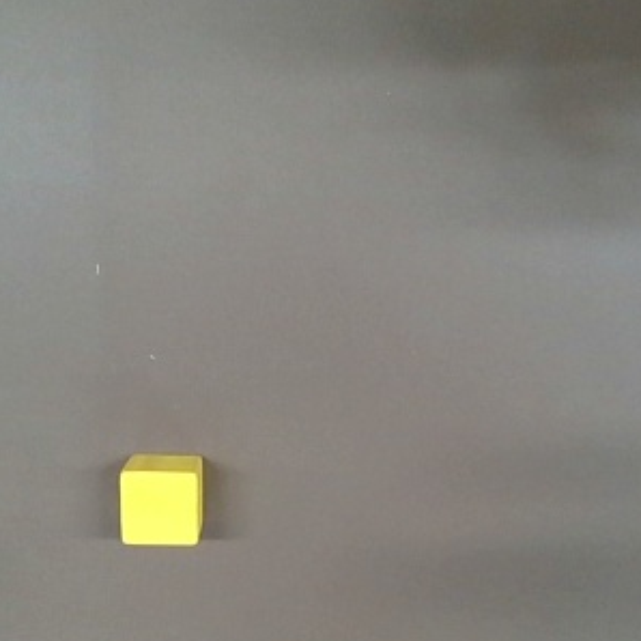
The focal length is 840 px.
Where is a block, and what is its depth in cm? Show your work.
Pixel: (162, 500)
Endpoints: (162, 454), (162, 547)
Apparent span = 547 − 454 = 93 px
Actual span ≈ 6.1 cm
Distance = focal length × actual span ÷ apparent span = 840 × 6.1 ÷ 93 = 55.1 cm
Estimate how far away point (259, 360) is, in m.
0.57
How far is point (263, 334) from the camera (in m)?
0.56
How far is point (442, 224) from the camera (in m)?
0.55
